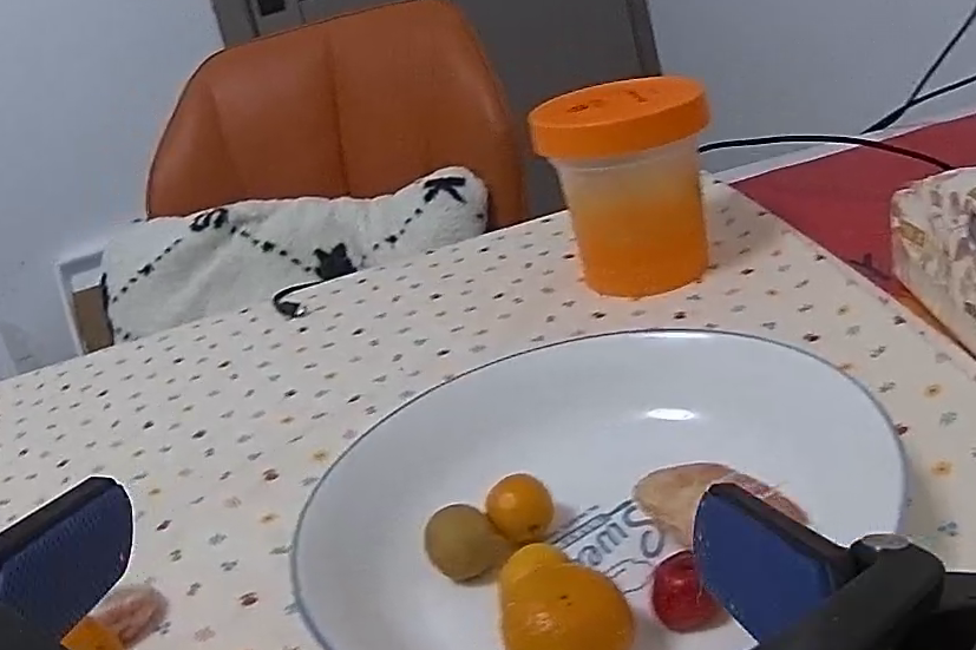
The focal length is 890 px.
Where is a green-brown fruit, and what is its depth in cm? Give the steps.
Pixel: (462, 543)
Endpoints: (437, 570), (488, 519)
Span in pixels = sqrt((488 - 437)^2 + (570 - 519)^2) = 72 px
Actual span ≈ 2.5 cm
Depth = focal length * actual span / span in pixels = 890 * 2.5 / 72 = 30.9 cm
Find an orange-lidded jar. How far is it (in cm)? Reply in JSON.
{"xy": [631, 188], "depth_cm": 45.9}
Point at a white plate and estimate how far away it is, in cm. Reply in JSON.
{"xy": [773, 405], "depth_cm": 30.8}
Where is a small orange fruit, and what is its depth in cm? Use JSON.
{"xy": [521, 507], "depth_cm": 29.9}
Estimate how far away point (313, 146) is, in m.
1.062
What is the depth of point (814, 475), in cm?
27.4
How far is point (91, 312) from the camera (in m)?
1.747
